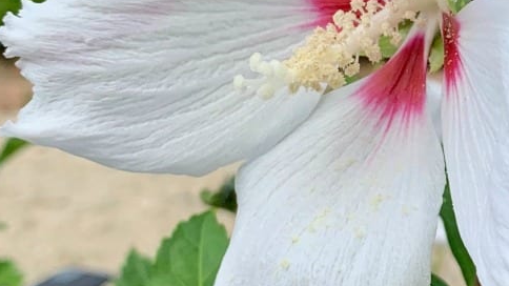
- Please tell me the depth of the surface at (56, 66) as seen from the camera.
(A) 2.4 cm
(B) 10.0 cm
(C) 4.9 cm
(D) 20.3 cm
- D
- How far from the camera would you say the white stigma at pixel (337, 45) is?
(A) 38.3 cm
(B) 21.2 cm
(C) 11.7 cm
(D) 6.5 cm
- B
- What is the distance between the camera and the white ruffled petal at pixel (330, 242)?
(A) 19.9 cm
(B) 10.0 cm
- A
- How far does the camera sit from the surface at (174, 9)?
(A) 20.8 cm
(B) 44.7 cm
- A
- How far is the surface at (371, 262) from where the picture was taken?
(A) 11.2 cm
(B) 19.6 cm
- B
